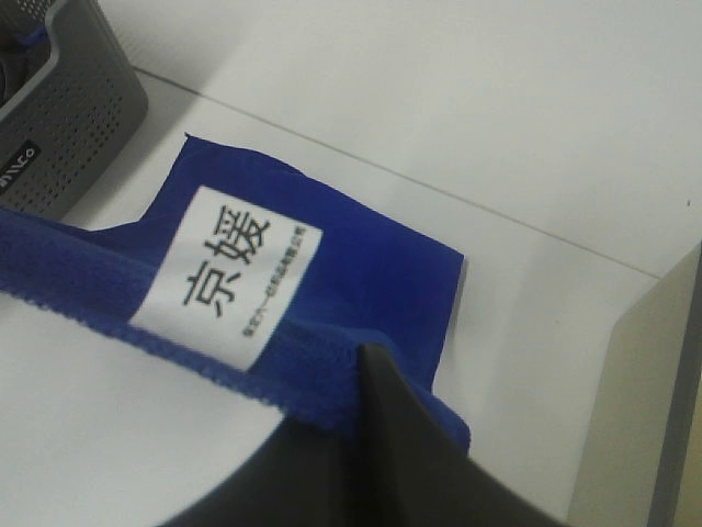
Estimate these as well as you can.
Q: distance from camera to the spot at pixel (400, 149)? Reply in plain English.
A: The camera is 61.9 centimeters from the spot at pixel (400, 149).
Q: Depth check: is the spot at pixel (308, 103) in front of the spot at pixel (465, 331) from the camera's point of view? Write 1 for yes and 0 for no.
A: 0
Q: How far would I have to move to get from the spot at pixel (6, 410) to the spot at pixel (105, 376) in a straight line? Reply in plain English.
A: Just about 9.5 centimeters.
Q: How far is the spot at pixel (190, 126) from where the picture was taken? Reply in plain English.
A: I'd estimate 64.5 centimeters.
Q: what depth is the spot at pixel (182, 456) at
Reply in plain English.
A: It's about 49.6 centimeters away.
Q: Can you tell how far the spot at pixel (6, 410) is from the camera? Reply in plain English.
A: The spot at pixel (6, 410) sits about 52.1 centimeters away.
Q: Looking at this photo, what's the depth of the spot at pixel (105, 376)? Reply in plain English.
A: 53.0 centimeters, roughly.
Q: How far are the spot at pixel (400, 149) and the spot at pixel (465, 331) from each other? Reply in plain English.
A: About 21.7 centimeters apart.
